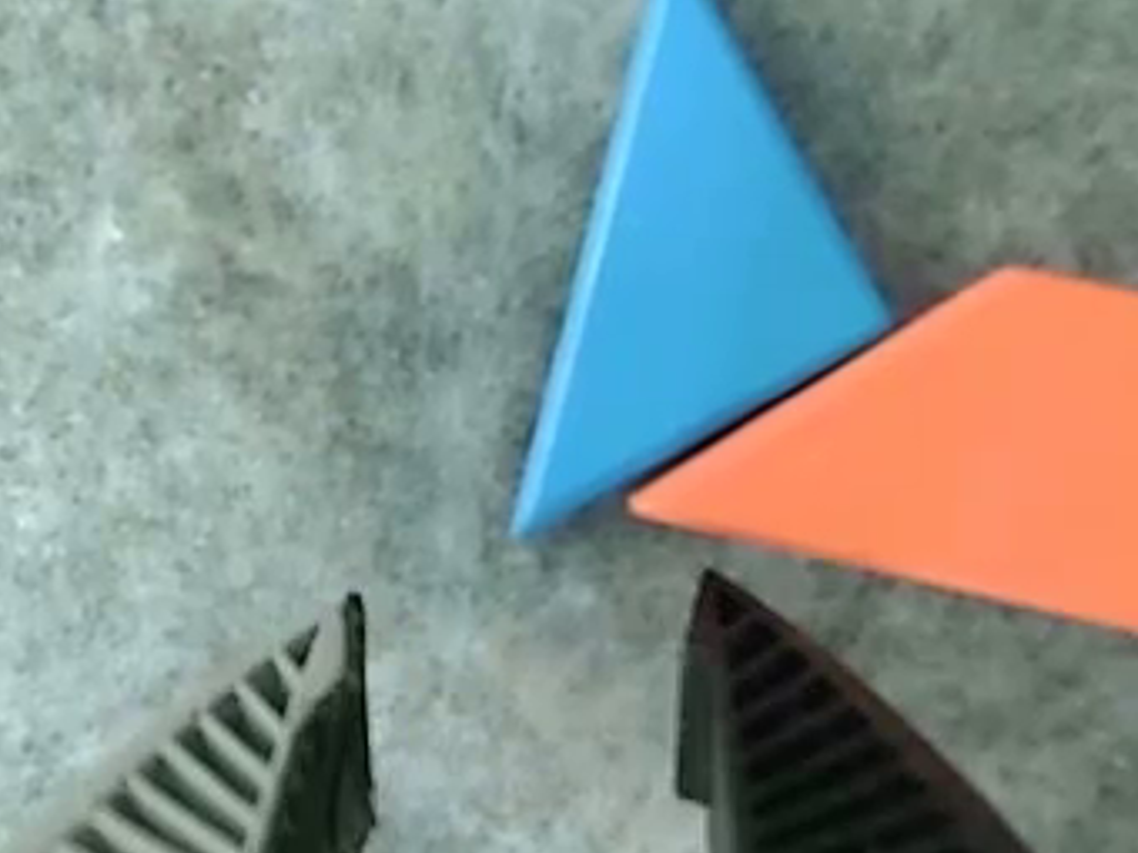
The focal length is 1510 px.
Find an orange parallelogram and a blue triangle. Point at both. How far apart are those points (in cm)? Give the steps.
Orange parallelogram: at (1132, 456), depth: about 11.2 cm
Blue triangle: at (697, 252), depth: about 11.4 cm
Difference across the image: about 3.5 cm
Depth difference = 11.4 - 11.2 = 0.2 cm
Distance = sqrt(difference across the image^2 + depth difference^2) = sqrt(3.5^2 + 0.2^2) = 3.5 cm
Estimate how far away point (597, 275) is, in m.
0.114
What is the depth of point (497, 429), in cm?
12.6
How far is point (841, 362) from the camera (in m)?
0.116
